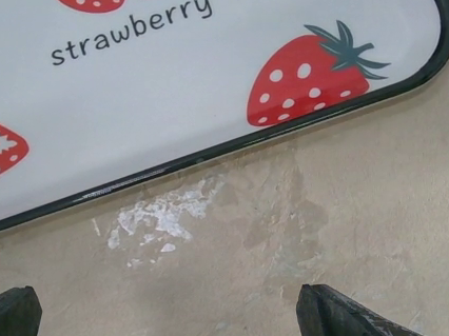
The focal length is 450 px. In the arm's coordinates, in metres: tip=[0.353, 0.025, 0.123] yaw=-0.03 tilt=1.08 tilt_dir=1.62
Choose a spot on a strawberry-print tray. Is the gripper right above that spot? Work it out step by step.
Strawberry-print tray: at (63, 78)
Going straight down, the gripper lands at: (207, 312)
Error right in the image ≈ -0.089 m
Error up in the image ≈ 0.146 m
Image right, in the arm's axes = (cos(yaw), sin(yaw)) = (cos(-0.03), sin(-0.03)) = (1.000, -0.030)
Image up, in the arm's axes = (-sin(yaw), cos(yaw)) = (0.030, 1.000)
Move = error right * image right + error up * image up = -0.089 * (1.000, -0.030) + 0.146 * (0.030, 1.000) = (-0.085, 0.149) m
Target = tip + move = (0.353, 0.025) + (-0.085, 0.149) = (0.268, 0.174) m
Length of the move = sqrt((-0.085)^2 + 0.149^2) = 0.172 m
Lined up (within 0.02 m)? 0.172 >= 0.02, so no
